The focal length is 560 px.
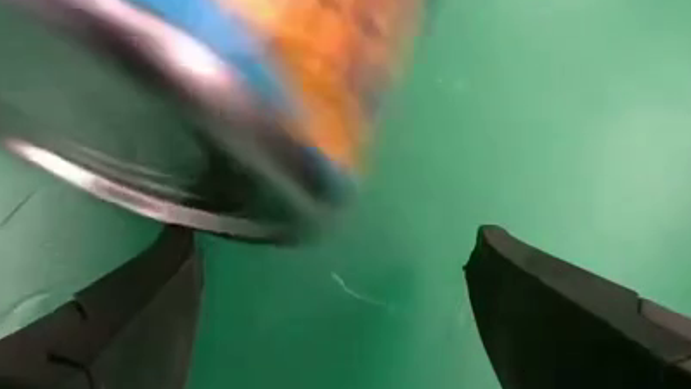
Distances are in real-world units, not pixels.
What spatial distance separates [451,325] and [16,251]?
0.09 metres

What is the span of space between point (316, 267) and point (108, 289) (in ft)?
0.18

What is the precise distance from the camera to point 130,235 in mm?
109

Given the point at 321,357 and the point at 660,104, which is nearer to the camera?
the point at 321,357

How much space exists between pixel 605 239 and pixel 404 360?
0.208 feet

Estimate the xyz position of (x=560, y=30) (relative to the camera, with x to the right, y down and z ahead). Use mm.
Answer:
(58, -45, 159)

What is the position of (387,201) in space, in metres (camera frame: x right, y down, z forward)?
(0.009, 0.001, 0.131)

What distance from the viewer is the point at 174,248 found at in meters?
0.09

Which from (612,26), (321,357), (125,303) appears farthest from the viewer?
(612,26)

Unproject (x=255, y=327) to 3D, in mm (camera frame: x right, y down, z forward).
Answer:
(-19, 27, 115)

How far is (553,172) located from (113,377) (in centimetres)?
12.0

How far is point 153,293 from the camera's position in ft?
0.25

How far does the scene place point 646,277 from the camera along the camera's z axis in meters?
0.15

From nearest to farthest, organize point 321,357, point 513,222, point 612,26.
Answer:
point 321,357, point 513,222, point 612,26

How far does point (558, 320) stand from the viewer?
3.17 inches

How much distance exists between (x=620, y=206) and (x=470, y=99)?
0.161 ft

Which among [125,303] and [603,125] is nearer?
[125,303]

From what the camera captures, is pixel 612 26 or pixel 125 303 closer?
pixel 125 303

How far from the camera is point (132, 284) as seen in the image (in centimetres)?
7.7

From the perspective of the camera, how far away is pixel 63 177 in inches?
4.16

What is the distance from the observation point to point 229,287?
11.5 cm

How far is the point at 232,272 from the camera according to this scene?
0.12 m

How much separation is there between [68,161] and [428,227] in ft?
0.26
